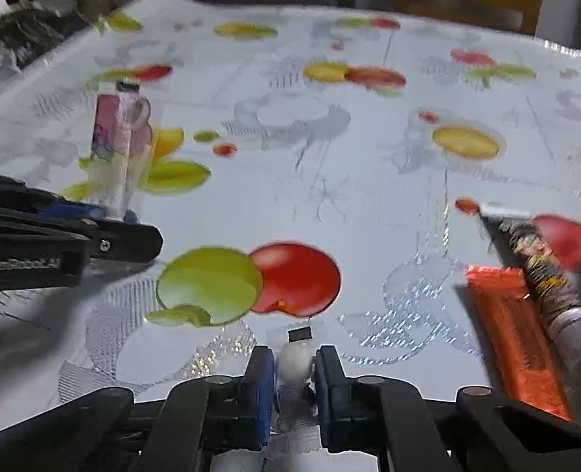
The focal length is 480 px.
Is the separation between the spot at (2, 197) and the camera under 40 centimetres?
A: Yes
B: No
A
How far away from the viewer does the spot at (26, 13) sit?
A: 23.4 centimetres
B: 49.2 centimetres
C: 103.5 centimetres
B
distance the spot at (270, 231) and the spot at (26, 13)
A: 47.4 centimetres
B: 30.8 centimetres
A
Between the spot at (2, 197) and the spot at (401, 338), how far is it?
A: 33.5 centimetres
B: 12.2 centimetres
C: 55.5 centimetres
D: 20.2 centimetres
D
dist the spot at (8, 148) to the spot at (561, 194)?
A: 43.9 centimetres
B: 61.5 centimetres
A
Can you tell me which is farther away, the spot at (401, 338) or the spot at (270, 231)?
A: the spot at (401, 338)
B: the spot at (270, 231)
B
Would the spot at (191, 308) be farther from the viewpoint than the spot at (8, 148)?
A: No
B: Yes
A
